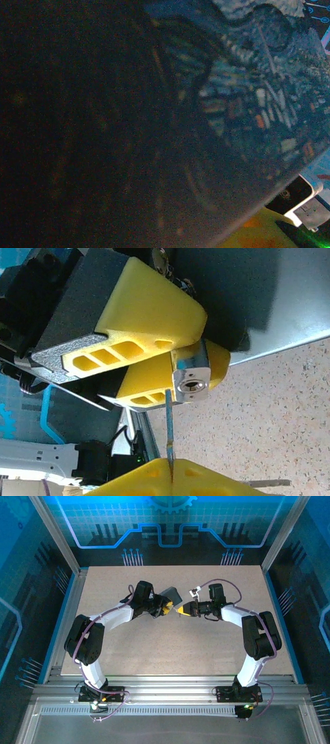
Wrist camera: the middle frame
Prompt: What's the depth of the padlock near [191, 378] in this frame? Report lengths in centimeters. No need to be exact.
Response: The padlock near [191, 378] sits about 11 cm away.

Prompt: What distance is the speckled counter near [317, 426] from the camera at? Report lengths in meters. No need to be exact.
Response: Depth: 0.20 m.

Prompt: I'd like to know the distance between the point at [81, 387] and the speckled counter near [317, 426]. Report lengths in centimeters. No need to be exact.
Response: It comes to 18 cm.

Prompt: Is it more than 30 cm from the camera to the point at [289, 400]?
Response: no

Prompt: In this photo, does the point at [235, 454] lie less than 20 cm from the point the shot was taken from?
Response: no

